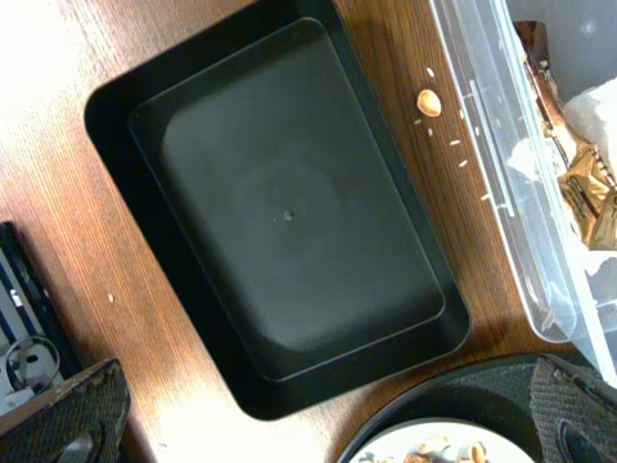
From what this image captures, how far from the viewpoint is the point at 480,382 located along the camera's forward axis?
13.11 inches

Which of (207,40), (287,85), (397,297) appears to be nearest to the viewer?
(207,40)

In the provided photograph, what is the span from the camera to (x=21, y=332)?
1.163 feet

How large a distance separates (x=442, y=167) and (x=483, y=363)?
6.18 inches

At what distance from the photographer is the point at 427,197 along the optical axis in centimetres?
31.4

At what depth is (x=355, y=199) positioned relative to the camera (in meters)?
0.319

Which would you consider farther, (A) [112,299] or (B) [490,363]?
(A) [112,299]

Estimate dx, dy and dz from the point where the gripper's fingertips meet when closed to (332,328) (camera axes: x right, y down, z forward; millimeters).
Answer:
(15, 46, 247)

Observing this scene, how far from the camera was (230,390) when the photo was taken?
31.7 cm

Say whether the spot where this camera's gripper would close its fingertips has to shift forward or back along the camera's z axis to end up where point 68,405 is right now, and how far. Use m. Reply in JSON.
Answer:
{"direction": "back", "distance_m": 0.018}

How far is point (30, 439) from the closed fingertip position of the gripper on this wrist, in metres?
0.056

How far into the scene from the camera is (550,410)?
3.33 inches

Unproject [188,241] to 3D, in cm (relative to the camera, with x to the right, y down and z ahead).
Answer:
(-9.5, 0.8, 34.0)

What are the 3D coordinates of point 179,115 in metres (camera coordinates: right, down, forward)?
(-0.097, -0.088, 0.321)

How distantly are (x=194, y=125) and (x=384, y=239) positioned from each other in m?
0.169

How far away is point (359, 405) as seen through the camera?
353 mm

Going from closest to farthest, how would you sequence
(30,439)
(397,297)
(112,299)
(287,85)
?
(30,439) → (287,85) → (397,297) → (112,299)

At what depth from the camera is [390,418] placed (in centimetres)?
33.7

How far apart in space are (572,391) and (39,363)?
1.283 feet

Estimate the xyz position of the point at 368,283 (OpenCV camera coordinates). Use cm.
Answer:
(4.8, 4.1, 33.1)

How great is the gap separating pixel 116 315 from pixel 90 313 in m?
0.023

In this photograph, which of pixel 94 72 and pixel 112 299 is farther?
pixel 112 299

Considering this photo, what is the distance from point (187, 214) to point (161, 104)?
0.085 meters

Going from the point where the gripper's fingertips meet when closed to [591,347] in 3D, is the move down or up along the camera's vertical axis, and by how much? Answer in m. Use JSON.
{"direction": "down", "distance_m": 0.033}

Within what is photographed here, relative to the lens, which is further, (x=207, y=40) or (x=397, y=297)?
(x=397, y=297)

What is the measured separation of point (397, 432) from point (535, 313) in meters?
0.145

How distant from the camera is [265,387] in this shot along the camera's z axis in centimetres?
35.0
